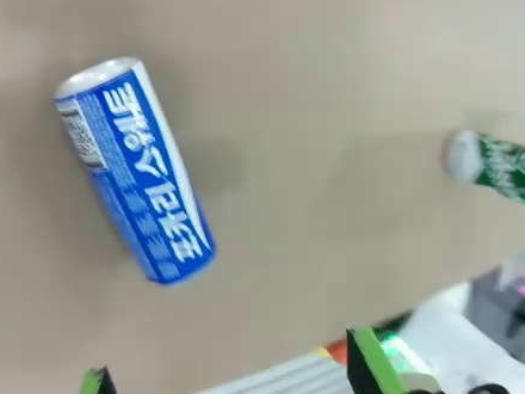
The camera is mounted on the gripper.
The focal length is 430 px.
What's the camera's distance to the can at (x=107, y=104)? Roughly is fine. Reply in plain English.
Depth: 0.21 meters.
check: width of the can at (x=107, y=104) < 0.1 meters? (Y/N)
Y
